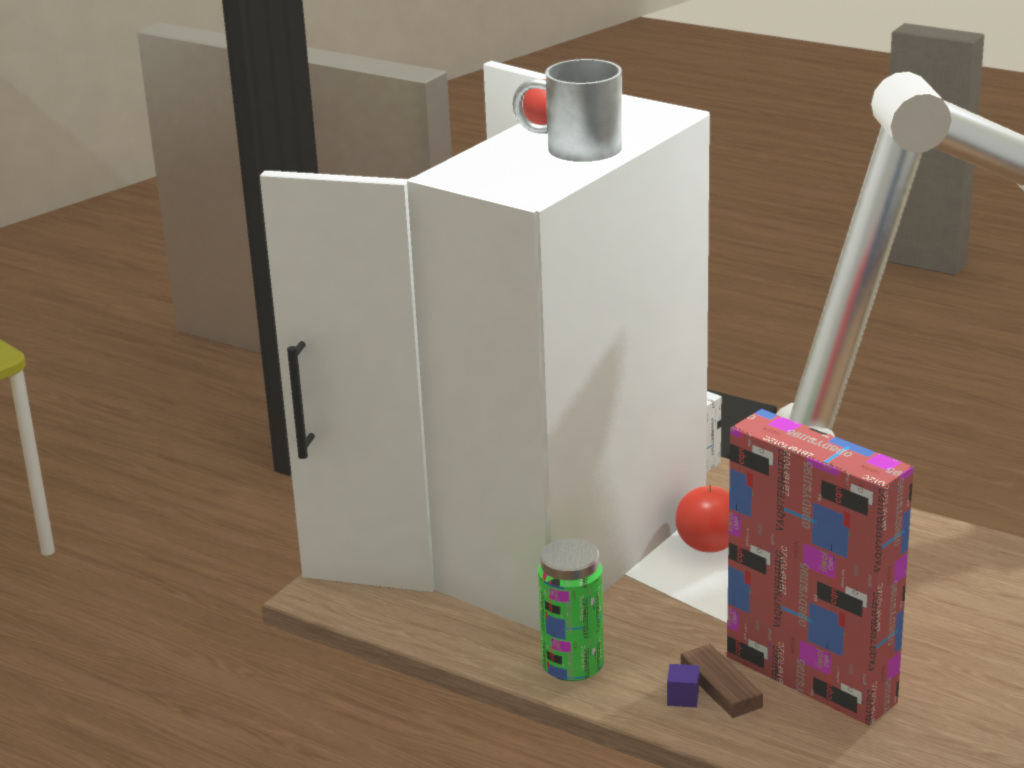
How long would a straight line from the box near [817, 563] to the mug near [578, 109] be? Reply in plain English.
Roughly 0.53m in a straight line.
Depth reading at the mug near [578, 109]? Reply in plain English.
Depth: 2.00m.
Can you tell how far the cube near [683, 685] is from the camera? Reply in plain English.
Roughly 2.01m from the viewpoint.
Could you estimate how far pixel [381, 489] is from the camera? Reply in plain English.
Somewhere near 2.18m.
Report the depth value at the jar near [571, 609]. Reply in plain English.
The depth is 2.02m.
Give the depth of pixel [389, 273] relative to the camera. Reply in plain English.
Roughly 2.05m.
The jar near [571, 609] is how far from pixel [546, 174]? Reply in plain English.
I'd say 0.45m.
Checking: how far is pixel [399, 495] from the cube near [683, 685]? Reply in plain English.
I'd say 0.39m.
